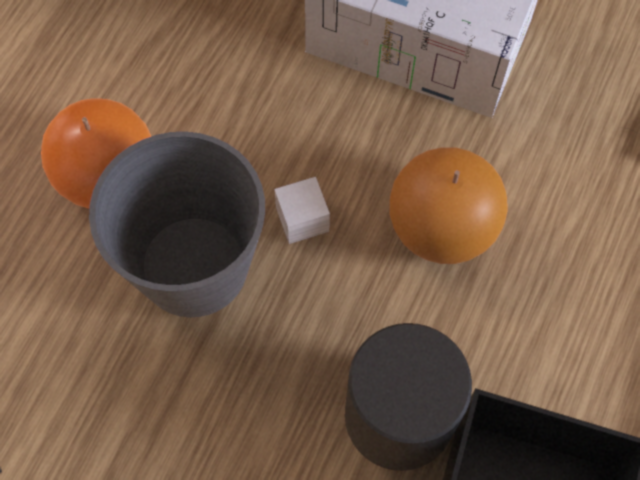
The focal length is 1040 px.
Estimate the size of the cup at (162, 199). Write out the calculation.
Actual size ≈ 8.8 cm
Opposite edges: (114, 159), (248, 270)
Apparent size = √((248 − 114)² + (270 − 159)²) = 174 px
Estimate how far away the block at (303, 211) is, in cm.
59.4
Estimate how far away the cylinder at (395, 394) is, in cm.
48.1
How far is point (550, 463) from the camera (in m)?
0.54
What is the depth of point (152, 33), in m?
0.65
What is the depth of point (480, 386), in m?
0.56
